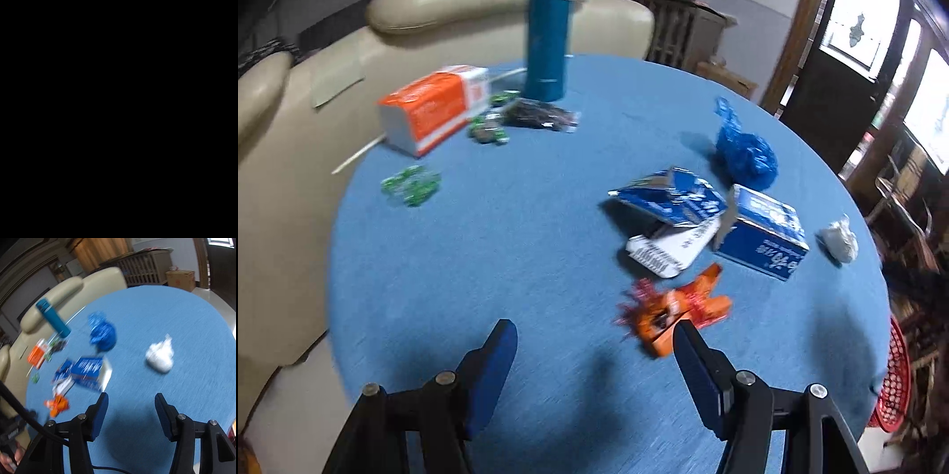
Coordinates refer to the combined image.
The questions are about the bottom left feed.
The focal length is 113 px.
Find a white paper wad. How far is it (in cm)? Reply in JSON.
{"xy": [159, 356], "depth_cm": 18.8}
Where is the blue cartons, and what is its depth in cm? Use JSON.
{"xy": [88, 371], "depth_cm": 21.7}
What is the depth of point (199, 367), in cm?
18.5
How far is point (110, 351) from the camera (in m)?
0.286
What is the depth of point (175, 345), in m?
0.231
